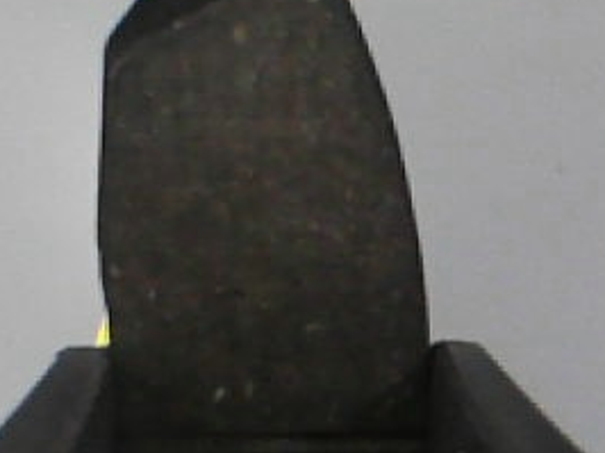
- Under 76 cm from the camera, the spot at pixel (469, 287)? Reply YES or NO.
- NO
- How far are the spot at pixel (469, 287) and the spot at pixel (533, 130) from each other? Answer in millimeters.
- 307 mm
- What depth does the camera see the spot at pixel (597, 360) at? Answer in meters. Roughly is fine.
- 1.32 m
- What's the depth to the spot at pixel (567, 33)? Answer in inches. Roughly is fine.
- 68 in
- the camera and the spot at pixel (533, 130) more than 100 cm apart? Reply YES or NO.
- YES
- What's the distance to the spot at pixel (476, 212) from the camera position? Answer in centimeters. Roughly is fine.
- 148 cm
